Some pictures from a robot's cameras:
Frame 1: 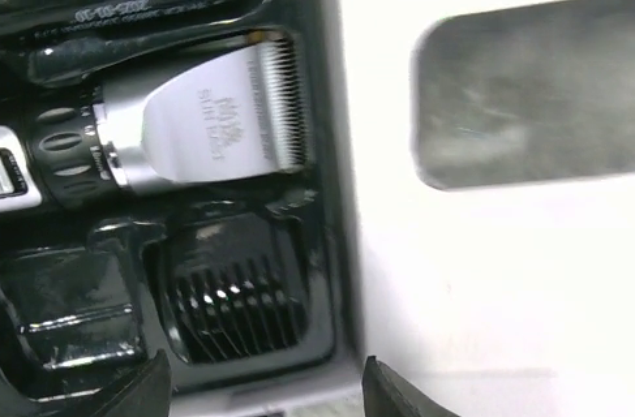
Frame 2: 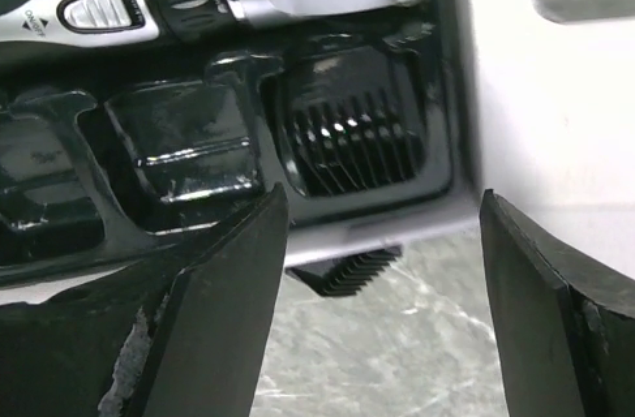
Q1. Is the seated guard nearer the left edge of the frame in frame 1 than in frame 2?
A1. yes

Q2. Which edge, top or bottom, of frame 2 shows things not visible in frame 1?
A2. bottom

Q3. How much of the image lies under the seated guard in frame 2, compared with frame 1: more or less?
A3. more

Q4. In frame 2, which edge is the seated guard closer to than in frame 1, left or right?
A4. right

